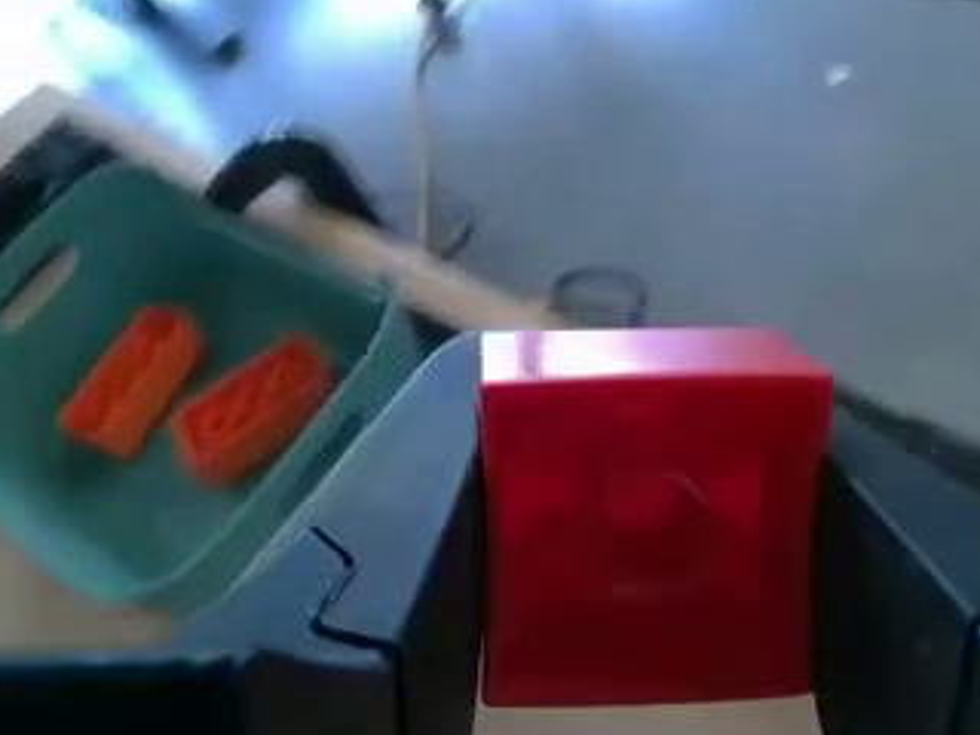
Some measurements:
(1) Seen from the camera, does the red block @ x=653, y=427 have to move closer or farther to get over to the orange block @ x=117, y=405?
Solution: farther
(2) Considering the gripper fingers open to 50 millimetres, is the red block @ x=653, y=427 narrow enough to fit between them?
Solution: yes
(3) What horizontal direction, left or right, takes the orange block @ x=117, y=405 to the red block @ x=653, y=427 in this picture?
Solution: right
